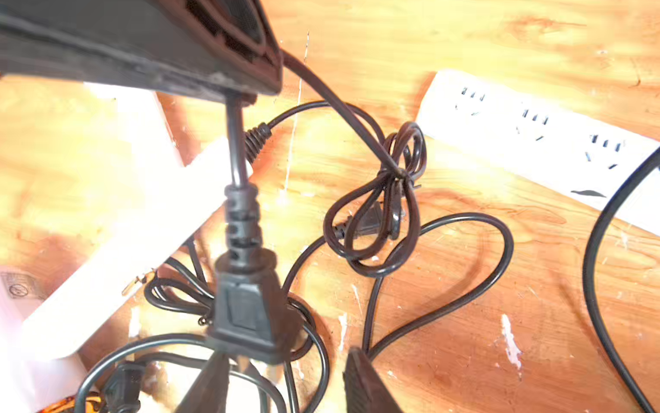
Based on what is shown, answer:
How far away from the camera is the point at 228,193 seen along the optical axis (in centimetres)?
7.7

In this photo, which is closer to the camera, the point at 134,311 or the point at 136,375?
the point at 136,375

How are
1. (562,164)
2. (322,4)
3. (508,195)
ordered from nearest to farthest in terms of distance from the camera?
(562,164) < (508,195) < (322,4)

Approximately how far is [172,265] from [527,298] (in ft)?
0.787

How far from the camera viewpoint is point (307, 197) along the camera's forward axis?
236 mm

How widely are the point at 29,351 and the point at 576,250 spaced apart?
34.9 centimetres

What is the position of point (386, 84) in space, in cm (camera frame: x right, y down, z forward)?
(4.9, -10.5, 27.6)

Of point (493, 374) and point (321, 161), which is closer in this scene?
point (493, 374)

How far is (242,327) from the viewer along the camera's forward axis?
0.081 metres

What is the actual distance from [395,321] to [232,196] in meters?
0.164

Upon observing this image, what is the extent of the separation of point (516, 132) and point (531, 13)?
159mm

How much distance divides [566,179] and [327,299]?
18.0cm

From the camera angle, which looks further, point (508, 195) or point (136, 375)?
point (508, 195)

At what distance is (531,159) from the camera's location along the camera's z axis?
223mm

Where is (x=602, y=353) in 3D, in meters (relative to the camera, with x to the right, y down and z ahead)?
(0.161, 0.082, 0.204)

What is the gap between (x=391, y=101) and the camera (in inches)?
10.61

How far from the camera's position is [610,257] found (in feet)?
0.735

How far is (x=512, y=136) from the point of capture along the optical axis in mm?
224

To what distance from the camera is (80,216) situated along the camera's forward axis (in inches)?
8.88

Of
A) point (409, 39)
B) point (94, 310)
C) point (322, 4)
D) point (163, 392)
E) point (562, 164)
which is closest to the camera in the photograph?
point (94, 310)

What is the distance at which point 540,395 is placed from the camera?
7.64 inches

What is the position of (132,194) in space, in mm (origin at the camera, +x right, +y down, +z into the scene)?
(-177, -10, 234)

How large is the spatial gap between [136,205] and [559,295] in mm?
320
